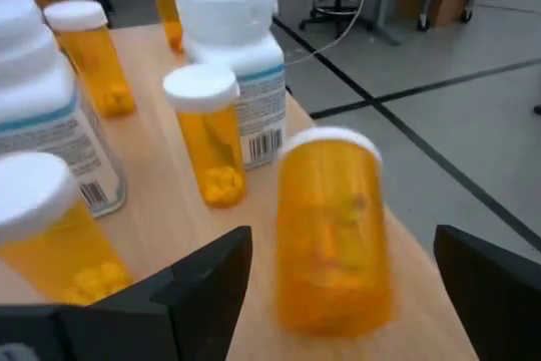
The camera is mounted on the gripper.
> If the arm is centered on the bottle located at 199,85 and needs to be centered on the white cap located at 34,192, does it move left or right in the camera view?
Left.
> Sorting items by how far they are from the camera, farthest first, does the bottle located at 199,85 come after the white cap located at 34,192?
No.
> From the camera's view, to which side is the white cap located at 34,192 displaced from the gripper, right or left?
Left.
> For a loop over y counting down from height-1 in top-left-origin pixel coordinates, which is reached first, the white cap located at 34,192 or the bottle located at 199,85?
The white cap.
